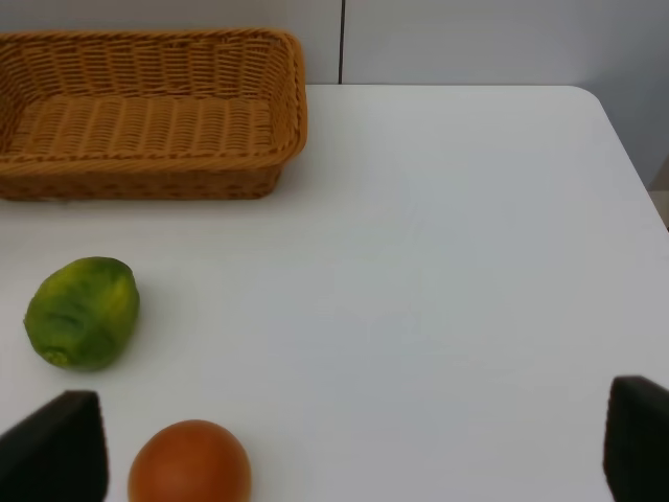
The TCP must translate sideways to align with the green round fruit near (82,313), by 16 centimetres left.
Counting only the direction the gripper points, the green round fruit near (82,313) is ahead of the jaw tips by 25 centimetres.
